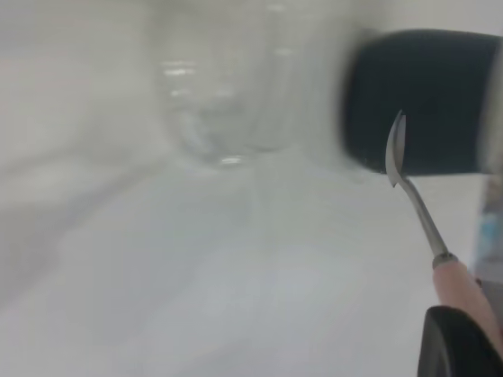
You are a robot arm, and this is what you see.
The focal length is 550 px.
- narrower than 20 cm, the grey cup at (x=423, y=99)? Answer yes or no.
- Yes
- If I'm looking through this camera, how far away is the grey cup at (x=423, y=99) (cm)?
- Approximately 31.4 cm
